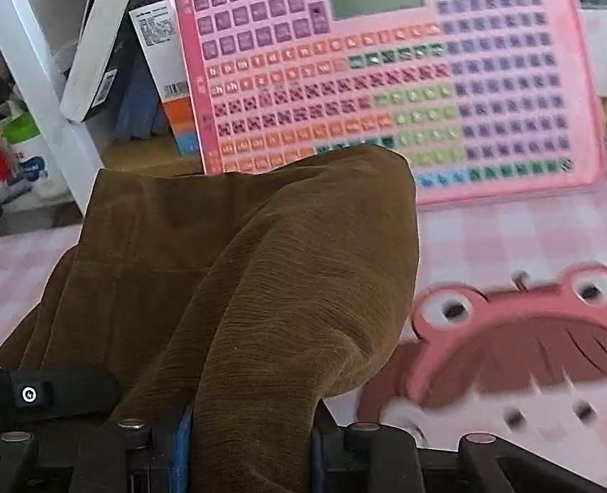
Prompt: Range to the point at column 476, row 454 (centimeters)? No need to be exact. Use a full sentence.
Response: Along the camera's viewing axis, the point at column 476, row 454 is 8cm out.

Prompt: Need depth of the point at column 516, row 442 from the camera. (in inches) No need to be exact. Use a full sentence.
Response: The camera is separated from the point at column 516, row 442 by 9in.

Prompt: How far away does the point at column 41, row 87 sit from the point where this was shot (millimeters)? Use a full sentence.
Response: In this image, the depth of the point at column 41, row 87 is roughly 419mm.

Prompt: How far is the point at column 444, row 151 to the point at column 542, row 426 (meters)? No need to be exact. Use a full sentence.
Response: Going straight from the point at column 444, row 151 to the point at column 542, row 426 covers 0.21m.

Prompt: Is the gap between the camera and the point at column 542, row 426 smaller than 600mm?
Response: yes

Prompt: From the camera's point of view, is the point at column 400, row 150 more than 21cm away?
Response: yes

